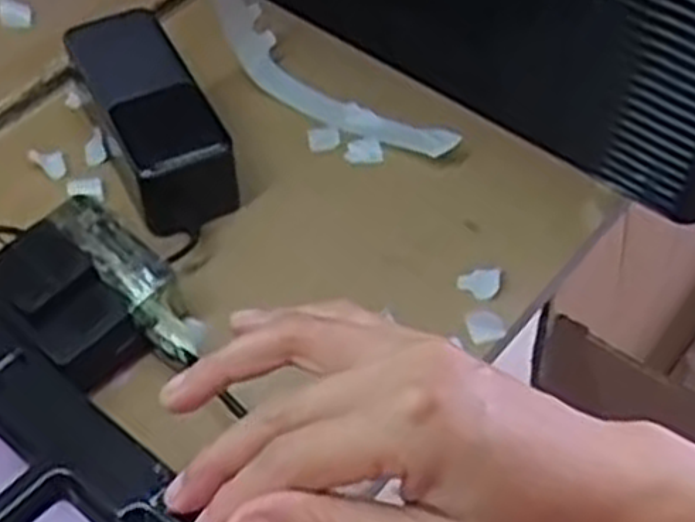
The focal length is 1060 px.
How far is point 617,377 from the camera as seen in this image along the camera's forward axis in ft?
2.02

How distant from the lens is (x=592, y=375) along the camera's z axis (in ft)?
2.06

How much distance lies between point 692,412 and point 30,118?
0.42m

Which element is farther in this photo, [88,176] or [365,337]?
[88,176]

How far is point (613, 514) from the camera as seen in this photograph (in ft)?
1.08

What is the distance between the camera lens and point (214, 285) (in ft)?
1.84

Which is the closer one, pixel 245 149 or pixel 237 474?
pixel 237 474

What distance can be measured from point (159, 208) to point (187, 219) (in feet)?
0.06

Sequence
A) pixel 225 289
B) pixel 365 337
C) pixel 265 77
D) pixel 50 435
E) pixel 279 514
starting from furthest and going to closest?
pixel 265 77
pixel 225 289
pixel 50 435
pixel 365 337
pixel 279 514

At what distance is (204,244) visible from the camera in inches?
22.47

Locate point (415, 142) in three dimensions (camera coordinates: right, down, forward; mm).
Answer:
(39, -68, 609)

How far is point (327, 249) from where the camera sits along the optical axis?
578 mm

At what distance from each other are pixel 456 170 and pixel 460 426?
30.4cm

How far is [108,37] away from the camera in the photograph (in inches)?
23.94

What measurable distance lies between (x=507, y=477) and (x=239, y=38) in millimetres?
389

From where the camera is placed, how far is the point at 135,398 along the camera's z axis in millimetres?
514

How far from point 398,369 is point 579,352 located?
12.35 inches

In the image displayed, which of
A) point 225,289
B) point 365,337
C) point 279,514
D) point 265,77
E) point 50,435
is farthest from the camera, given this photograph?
point 265,77

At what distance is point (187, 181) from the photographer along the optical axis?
0.58 meters

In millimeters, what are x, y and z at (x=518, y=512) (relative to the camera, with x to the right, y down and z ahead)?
(52, 77, 320)

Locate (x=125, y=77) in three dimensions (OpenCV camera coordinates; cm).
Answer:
(-12.2, -10.1, 59.0)

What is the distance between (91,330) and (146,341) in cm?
2.7

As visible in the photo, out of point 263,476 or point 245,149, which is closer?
point 263,476
